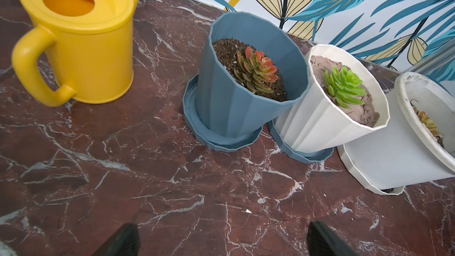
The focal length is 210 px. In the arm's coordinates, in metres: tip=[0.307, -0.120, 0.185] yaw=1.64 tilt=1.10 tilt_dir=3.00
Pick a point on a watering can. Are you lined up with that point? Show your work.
Watering can: pixel (77, 34)
Going straight down, the gripper lands at: (160, 248)
Error right in the picture: about -0.117 m
Error up in the picture: about 0.150 m
Picture right, in the arm's axes = (cos(yaw), sin(yaw)) = (cos(1.64), sin(1.64)) = (-0.069, 0.998)
Picture up, in the arm's axes = (-sin(yaw), cos(yaw)) = (-0.998, -0.069)
Move = error right * picture right + error up * picture up = -0.117 * (-0.069, 0.998) + 0.150 * (-0.998, -0.069) = (-0.142, -0.127) m
Goal = tip + move = (0.307, -0.120) + (-0.142, -0.127) = (0.165, -0.247) m
Distance to move = sqrt((-0.142)^2 + (-0.127)^2) = 0.191 m
Lined up (within 0.02 m)? 0.191 >= 0.02, so no
